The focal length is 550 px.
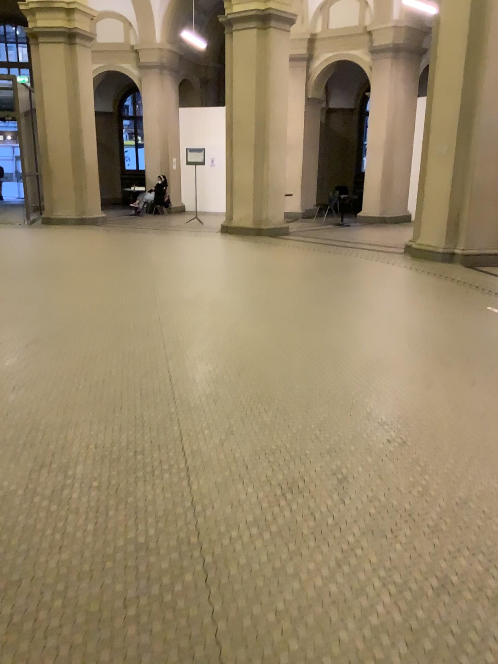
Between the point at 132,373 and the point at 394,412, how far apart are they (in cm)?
174

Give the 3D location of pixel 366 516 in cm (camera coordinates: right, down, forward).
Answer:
(48, 78, 226)

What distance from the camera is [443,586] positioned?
74.1 inches

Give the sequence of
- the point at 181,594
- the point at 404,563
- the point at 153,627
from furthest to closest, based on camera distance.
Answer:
the point at 404,563 > the point at 181,594 > the point at 153,627

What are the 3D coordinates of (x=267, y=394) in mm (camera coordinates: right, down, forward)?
(120, 434, 3443)

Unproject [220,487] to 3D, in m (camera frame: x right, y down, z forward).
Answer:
(-0.12, 0.72, 2.45)

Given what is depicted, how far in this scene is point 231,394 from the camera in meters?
3.44

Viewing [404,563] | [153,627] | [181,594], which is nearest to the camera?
[153,627]

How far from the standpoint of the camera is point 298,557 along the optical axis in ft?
6.57

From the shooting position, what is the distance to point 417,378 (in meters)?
3.74

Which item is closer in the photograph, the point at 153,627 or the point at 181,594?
the point at 153,627

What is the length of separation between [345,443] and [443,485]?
54 centimetres

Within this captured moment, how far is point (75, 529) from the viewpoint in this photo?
2.15 meters

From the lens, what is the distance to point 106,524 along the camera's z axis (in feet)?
7.18

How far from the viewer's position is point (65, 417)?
310 centimetres

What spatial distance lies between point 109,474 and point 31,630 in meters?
0.88

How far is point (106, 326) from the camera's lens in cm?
474

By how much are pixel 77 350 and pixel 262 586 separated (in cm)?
277

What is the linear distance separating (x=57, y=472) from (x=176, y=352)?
1.71m

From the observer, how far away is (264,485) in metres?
2.47

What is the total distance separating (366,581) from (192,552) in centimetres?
63

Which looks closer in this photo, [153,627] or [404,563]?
[153,627]
